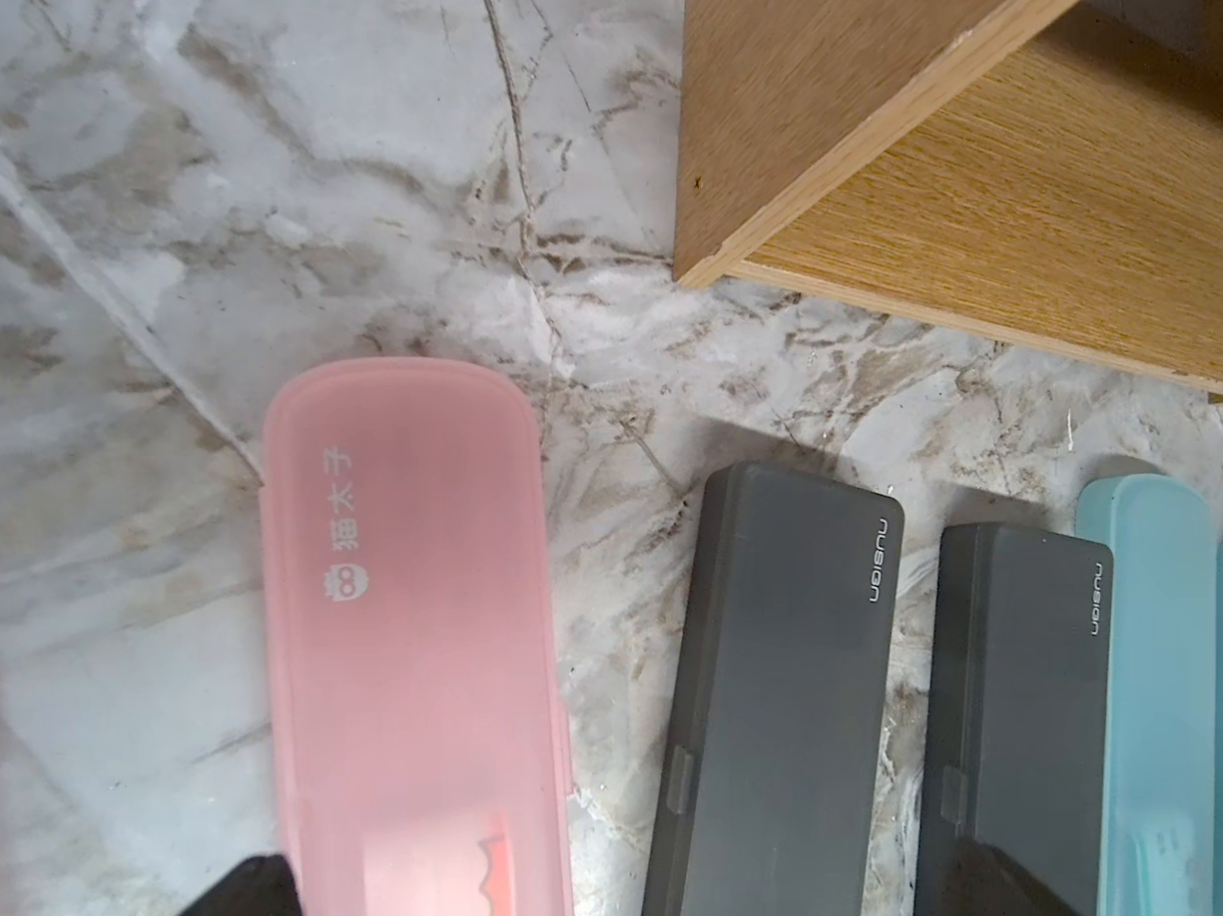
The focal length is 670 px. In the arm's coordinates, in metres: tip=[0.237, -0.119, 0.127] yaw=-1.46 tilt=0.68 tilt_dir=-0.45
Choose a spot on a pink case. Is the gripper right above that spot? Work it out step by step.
Pink case: at (403, 515)
Spot straight below the gripper: (481, 730)
Offset right in the picture ≈ -0.022 m
Offset up in the picture ≈ 0.056 m
Picture right, in the arm's axes = (cos(yaw), sin(yaw)) = (cos(-1.46), sin(-1.46)) = (0.111, -0.994)
Picture up, in the arm's axes = (-sin(yaw), cos(yaw)) = (0.994, 0.111)
Move = offset right · picture right + offset up · picture up = -0.022 · (0.111, -0.994) + 0.056 · (0.994, 0.111) = (0.053, 0.028) m
Goal = tip + move = (0.237, -0.119) + (0.053, 0.028) = (0.290, -0.091) m
Distance to move = √(0.053² + 0.028²) = 0.060 m
Lined up (within 0.02 m)? 0.060 ≥ 0.02, so no
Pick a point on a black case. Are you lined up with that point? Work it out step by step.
Black case: at (763, 822)
Spot straight below the gripper: (481, 730)
Offset right in the picture ≈ 0.086 m
Offset up in the picture ≈ -0.032 m
Picture right, in the arm's axes = (cos(yaw), sin(yaw)) = (cos(-1.46), sin(-1.46)) = (0.111, -0.994)
Picture up, in the arm's axes = (-sin(yaw), cos(yaw)) = (0.994, 0.111)
Move = offset right · picture right + offset up · picture up = 0.086 · (0.111, -0.994) + (-0.032) · (0.994, 0.111) = (-0.022, -0.089) m
Goal = tip + move = (0.237, -0.119) + (-0.022, -0.089) = (0.215, -0.208) m
Distance to move = √((-0.022)² + (-0.089)²) = 0.092 m
Lined up (within 0.02 m)? 0.092 ≥ 0.02, so no
